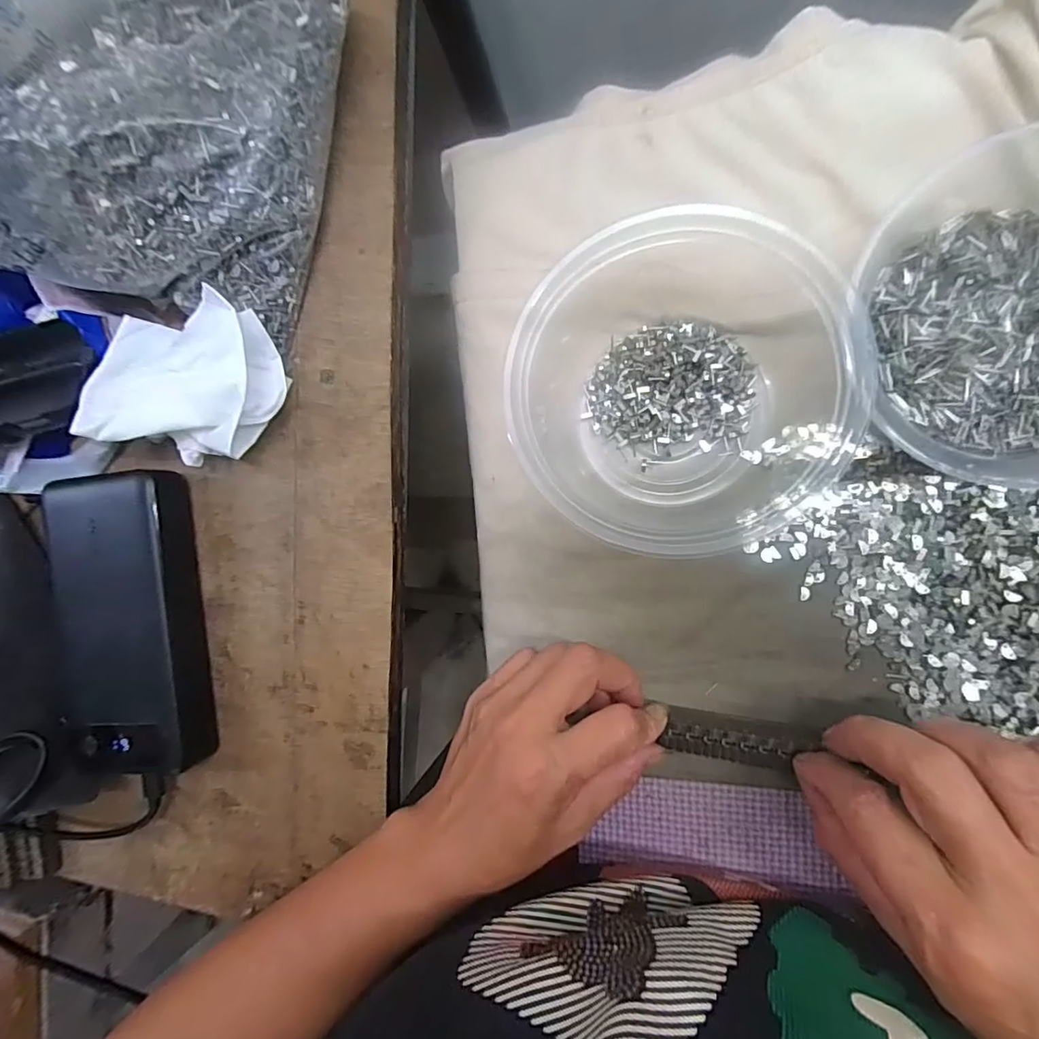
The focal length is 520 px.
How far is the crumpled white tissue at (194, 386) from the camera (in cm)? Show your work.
Edge pixels: (206, 284), (117, 442)
True size ≈ 8.8 cm
Apparent size = √((206 − 117)² + (442 − 284)²) = 181 px
Distance from the camera = focal length × true size ÷ apparent size = 520 × 8.8 ÷ 181 = 25.3 cm
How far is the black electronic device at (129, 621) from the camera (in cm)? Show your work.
Edge pixels: (112, 474), (148, 774)
True size ≈ 16.0 cm
Apparent size = √((148 − 112)² + (774 − 474)²) = 302 px
Distance from the camera = focal length × true size ÷ apparent size = 520 × 16.0 ÷ 302 = 27.5 cm
